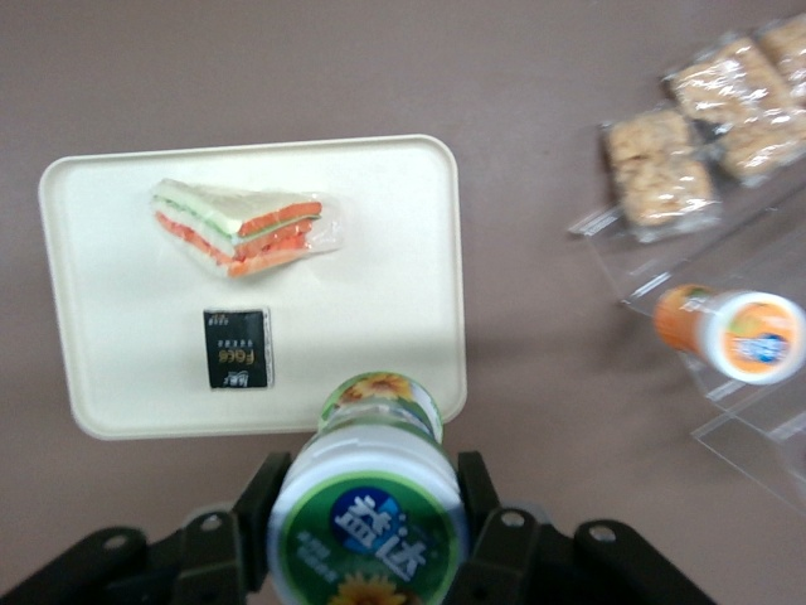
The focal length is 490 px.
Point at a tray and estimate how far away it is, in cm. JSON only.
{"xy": [373, 303], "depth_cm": 45.7}
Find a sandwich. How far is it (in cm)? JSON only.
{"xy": [247, 232], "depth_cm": 35.9}
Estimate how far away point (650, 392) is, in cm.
46.4
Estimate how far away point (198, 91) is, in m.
0.438
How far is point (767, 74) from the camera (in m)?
0.388
